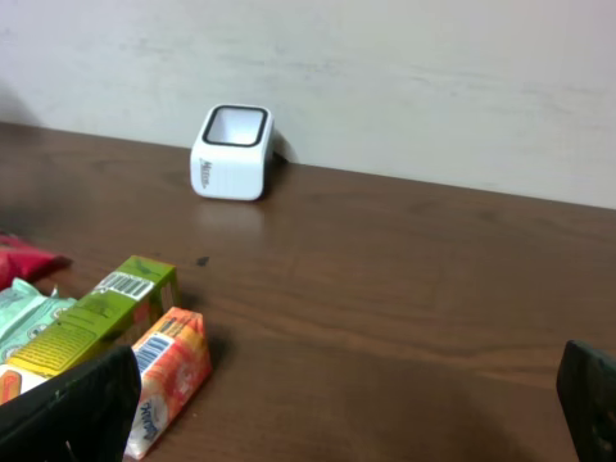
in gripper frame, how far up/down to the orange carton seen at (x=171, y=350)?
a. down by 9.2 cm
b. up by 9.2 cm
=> a
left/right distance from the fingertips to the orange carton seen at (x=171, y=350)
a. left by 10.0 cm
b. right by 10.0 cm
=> a
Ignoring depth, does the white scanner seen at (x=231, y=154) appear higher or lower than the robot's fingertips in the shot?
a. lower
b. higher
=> b
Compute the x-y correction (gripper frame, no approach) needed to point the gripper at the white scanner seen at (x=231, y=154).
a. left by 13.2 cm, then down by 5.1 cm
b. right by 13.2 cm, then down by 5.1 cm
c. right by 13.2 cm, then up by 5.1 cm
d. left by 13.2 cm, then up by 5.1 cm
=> a
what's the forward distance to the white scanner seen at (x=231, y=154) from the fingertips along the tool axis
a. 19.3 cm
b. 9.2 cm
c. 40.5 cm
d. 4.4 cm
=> c
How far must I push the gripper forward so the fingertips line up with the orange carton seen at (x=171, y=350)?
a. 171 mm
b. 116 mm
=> b
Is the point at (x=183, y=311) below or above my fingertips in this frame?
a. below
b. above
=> b
